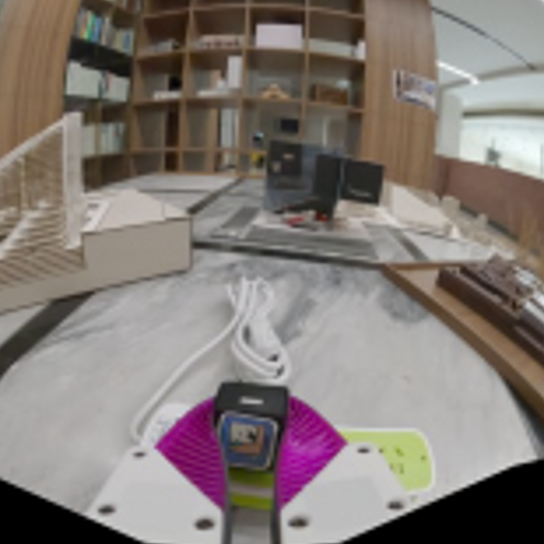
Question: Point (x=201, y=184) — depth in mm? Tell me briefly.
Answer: About 1353 mm.

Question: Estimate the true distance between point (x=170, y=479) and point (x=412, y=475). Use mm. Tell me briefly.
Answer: Roughly 162 mm in a straight line.

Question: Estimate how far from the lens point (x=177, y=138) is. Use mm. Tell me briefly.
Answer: About 3372 mm from the camera.

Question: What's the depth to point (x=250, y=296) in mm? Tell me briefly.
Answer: That's 348 mm.

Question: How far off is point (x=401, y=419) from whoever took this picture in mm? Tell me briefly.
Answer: Depth: 237 mm.

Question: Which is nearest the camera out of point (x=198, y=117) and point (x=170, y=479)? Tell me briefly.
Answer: I'd say point (x=170, y=479).

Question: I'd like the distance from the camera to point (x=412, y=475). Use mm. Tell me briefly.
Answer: Close to 151 mm.

